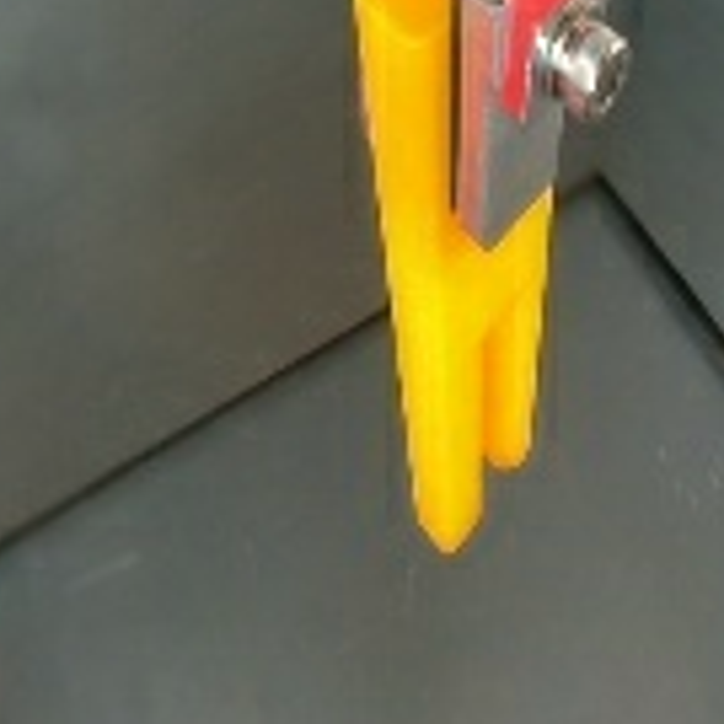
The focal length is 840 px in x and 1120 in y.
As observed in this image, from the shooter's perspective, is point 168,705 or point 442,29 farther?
point 168,705

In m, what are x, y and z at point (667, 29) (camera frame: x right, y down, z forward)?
(0.157, -0.128, 0.414)

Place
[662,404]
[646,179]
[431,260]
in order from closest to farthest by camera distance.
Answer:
[431,260]
[662,404]
[646,179]

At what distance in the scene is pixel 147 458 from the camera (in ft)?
1.208

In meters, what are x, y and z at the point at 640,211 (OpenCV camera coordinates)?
(0.142, -0.057, 0.416)

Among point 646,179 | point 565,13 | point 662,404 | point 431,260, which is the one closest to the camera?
point 565,13

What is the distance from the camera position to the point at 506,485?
364 mm

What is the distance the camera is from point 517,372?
0.205m

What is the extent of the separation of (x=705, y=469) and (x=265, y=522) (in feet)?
0.637

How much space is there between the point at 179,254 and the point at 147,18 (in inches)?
2.86

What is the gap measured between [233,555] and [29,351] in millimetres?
101

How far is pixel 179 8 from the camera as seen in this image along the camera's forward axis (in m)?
0.341

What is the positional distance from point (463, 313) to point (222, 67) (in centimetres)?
21.8

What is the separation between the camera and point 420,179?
0.448ft

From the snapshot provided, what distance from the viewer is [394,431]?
1.231 ft

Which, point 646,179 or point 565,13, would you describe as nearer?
point 565,13

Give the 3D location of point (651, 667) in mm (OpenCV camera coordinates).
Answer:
(115, 91, 329)

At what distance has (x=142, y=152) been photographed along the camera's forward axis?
13.54 inches

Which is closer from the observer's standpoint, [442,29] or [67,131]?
[442,29]

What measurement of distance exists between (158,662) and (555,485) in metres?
0.172

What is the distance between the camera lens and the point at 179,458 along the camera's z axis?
36.8 centimetres

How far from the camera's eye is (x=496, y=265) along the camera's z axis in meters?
0.167

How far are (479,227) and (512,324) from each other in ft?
0.206
